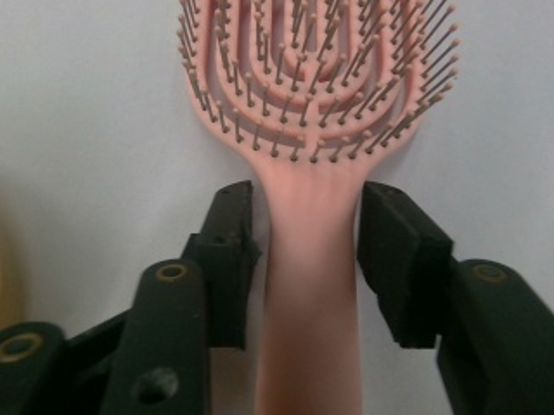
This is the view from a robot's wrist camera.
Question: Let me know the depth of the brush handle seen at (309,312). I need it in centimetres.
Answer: 8.8

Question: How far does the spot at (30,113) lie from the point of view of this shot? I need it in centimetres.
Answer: 11.6

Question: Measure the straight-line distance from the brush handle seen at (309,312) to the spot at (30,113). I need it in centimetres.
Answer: 10.5

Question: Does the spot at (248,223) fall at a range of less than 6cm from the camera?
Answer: no

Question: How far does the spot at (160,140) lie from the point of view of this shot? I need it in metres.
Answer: 0.115

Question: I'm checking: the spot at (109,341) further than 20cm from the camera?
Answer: no

